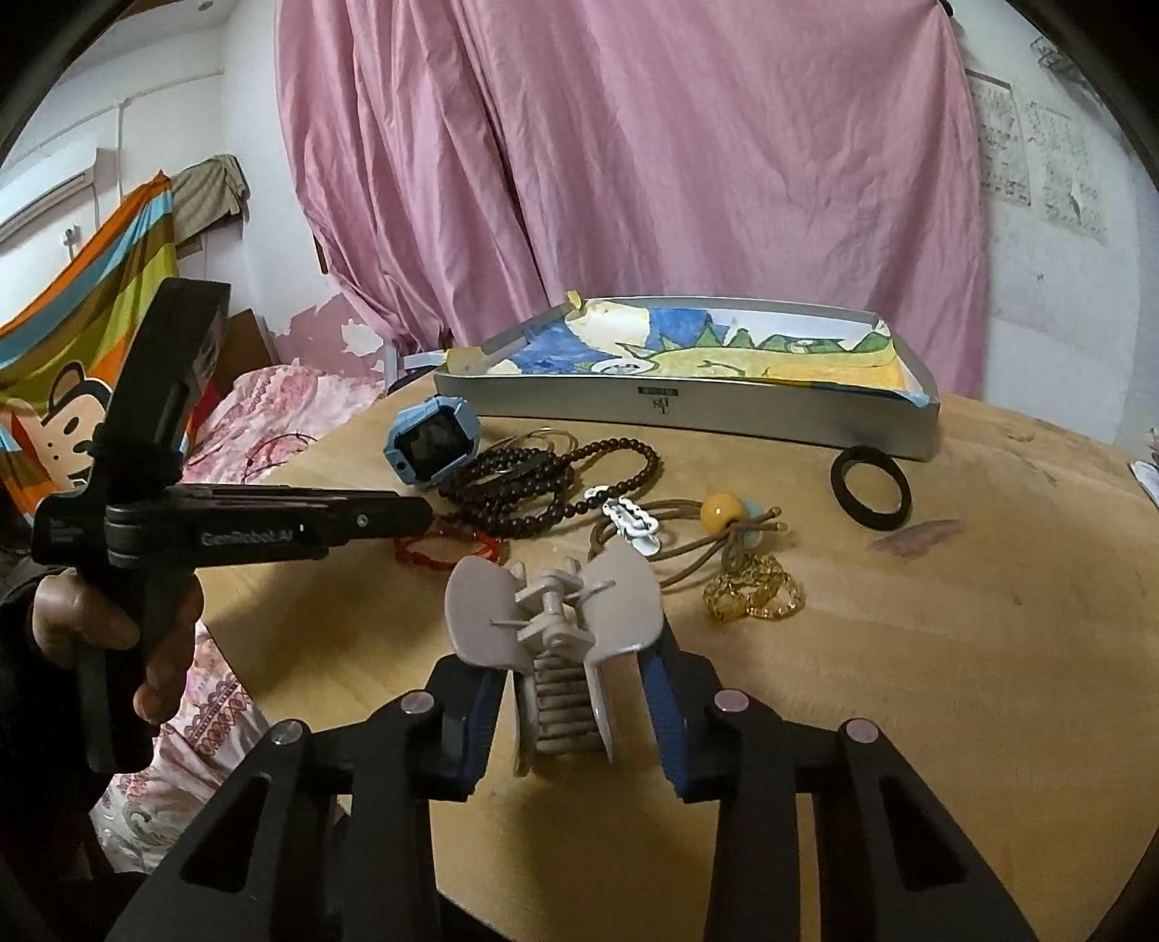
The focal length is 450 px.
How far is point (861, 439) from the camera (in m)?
0.205
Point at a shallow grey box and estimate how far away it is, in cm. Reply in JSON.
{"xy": [839, 417], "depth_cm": 20.2}
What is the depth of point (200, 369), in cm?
14.4
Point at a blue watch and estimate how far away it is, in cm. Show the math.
Position in the image: (432, 436)
Edges: (391, 465), (473, 410)
Span in pixels = √((473 − 391)² + (465 − 410)²) = 99 px
Physical span ≈ 5.6 cm
Distance from the camera = focal length × physical span ÷ span in pixels = 450 × 5.6 ÷ 99 = 25.5 cm
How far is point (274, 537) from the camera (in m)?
0.117
